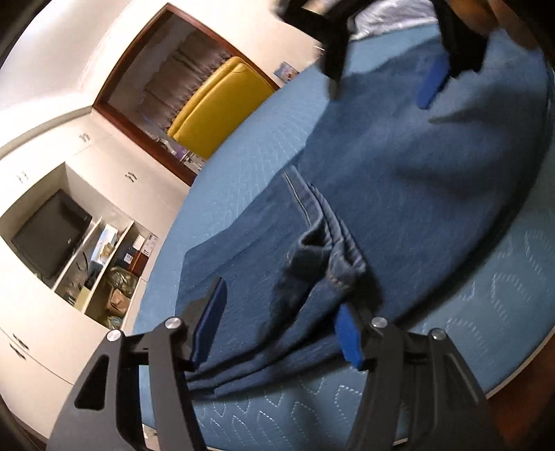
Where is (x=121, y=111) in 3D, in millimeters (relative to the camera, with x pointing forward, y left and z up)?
(2216, 2322, 1754)

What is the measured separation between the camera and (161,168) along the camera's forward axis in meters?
2.42

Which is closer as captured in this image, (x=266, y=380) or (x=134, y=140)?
(x=266, y=380)

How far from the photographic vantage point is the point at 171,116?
269.3 centimetres

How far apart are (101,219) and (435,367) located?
7.600 ft

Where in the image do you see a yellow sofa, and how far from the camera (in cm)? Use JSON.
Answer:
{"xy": [215, 108], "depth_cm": 140.0}

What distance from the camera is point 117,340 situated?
5.4 cm

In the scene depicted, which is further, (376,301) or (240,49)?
(240,49)

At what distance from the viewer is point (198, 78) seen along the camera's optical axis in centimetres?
248.6

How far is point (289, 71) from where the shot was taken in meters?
1.72

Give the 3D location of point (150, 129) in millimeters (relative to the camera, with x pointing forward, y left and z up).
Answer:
(2663, 1986, 1545)

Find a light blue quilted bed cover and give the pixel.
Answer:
(250,146)

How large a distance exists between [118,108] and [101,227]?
6.581ft

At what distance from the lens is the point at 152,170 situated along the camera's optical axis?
2.25 metres

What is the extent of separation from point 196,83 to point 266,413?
3549 mm

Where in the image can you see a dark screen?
(49, 236)

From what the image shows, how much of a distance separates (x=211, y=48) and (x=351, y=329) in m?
3.61

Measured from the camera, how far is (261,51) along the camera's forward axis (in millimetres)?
1679

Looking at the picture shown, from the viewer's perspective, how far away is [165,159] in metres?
2.48

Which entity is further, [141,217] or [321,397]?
[141,217]
